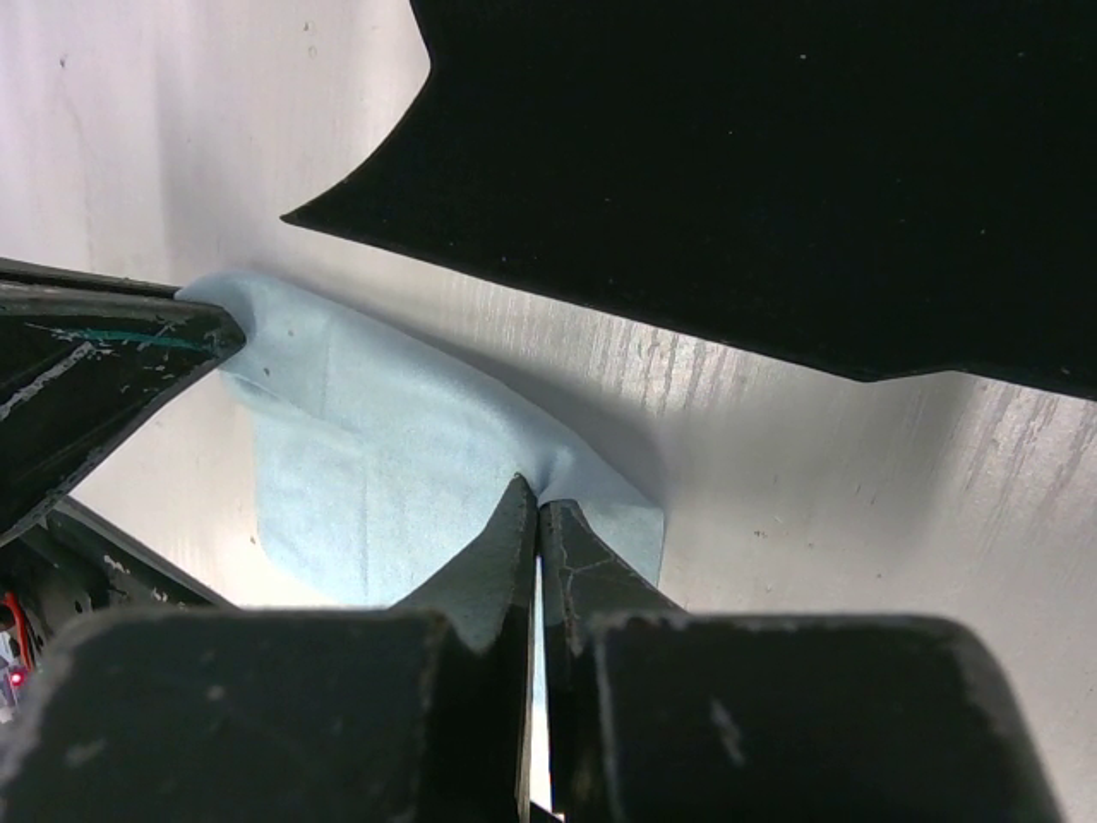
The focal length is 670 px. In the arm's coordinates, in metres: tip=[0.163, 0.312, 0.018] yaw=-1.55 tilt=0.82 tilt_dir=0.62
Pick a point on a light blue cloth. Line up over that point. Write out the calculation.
Light blue cloth: at (389, 446)
Where the gripper would land: (561, 477)
Gap right in the image ~ -0.052 m
Gap up in the image ~ 0.000 m
Image right, in the arm's axes = (cos(yaw), sin(yaw)) = (cos(-1.55), sin(-1.55)) = (0.021, -1.000)
Image up, in the arm's axes = (-sin(yaw), cos(yaw)) = (1.000, 0.021)
Move = gap right * image right + gap up * image up = -0.052 * (0.021, -1.000) + 0.000 * (1.000, 0.021) = (-0.001, 0.052) m
Goal = tip + move = (0.163, 0.312) + (-0.001, 0.052) = (0.162, 0.364) m
Distance to move = sqrt((-0.001)**2 + 0.052**2) = 0.052 m
Lined up already (within 0.02 m)? 0.052 >= 0.02, so no
